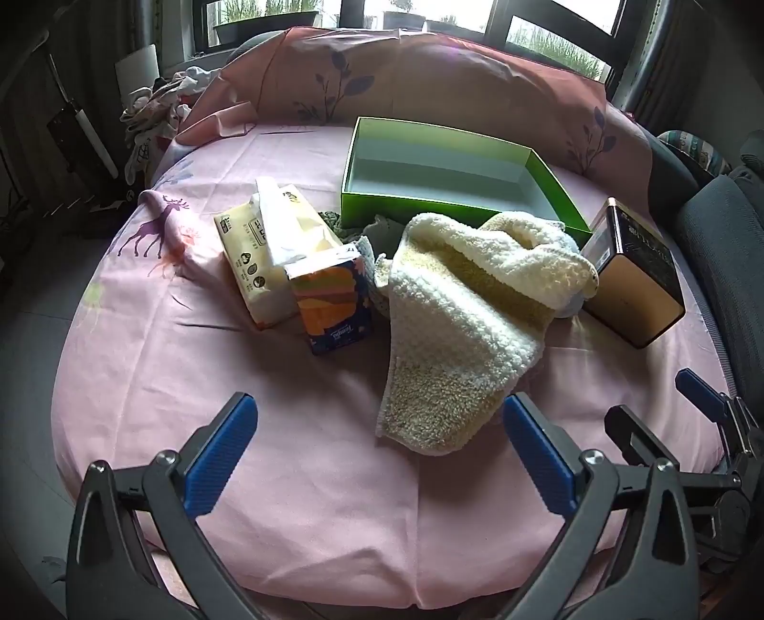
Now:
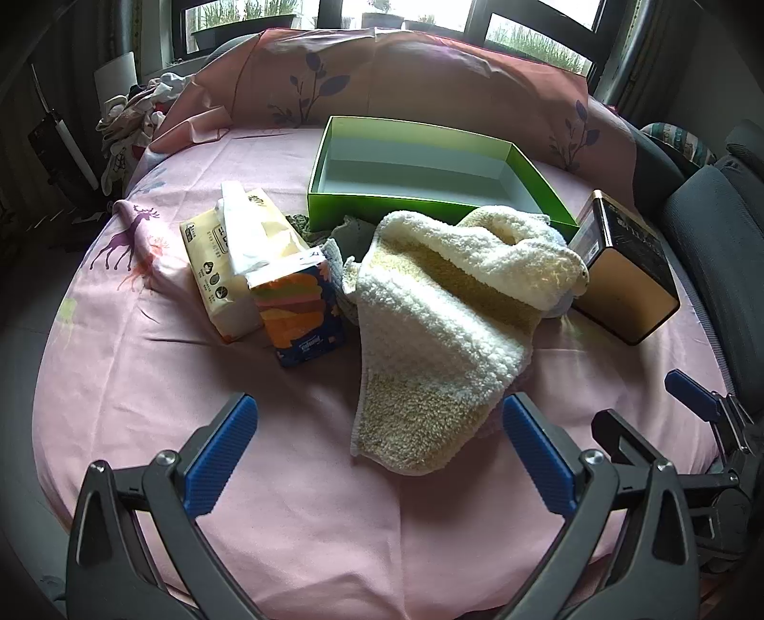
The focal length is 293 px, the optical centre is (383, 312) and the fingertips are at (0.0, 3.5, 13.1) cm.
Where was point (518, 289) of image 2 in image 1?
[534, 290]
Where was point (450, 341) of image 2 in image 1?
[473, 332]
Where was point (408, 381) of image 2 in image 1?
[433, 368]
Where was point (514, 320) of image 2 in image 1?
[528, 318]
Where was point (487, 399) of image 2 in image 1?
[503, 386]
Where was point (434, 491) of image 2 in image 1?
[451, 471]
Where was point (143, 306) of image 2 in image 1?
[175, 293]
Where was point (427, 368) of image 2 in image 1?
[451, 357]
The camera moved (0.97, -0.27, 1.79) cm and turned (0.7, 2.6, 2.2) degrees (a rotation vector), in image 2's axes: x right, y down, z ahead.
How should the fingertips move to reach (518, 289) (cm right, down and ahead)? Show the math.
Match in image 1: (534, 290)
Lens distortion: too large to triangulate
Depth by eye ≈ 15.3 cm
Right of the camera ≈ 7.7 cm
Down from the camera ≈ -1.3 cm
From the fingertips = (right, down, depth) - fingertips = (7.7, -1.3, 15.3) - (0.0, 3.5, 13.1) = (7.7, -4.8, 2.2) cm
Between the fingers? no
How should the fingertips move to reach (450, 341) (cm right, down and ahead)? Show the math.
Match in image 1: (473, 332)
Lens distortion: small
Corrected for the turn = (473, 332) rotated by (-0.7, -2.6, -2.2) degrees = (459, 332)
Parallax in x = 459 - 450 = 9 px, too small to triangulate
Depth by eye ≈ 14.4 cm
Right of the camera = (x - centre x) × depth / focal length = (450 - 383) × 14.4 / 293 = 3.3 cm
Down from the camera = (y - centre y) × depth / focal length = (341 - 312) × 14.4 / 293 = 1.4 cm
From the fingertips = (right, down, depth) - fingertips = (3.3, 1.4, 14.4) - (0.0, 3.5, 13.1) = (3.3, -2.1, 1.3) cm
Between the fingers? no
